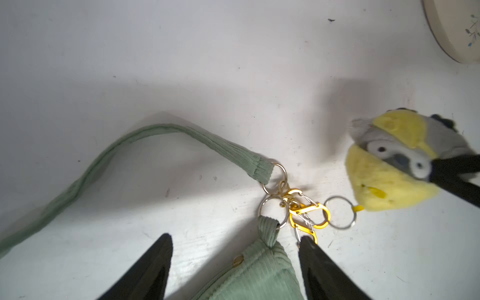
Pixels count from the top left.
Moving straight along its axis, the tool tip reaches the level of the strap @ (255, 165) after 78 mm.
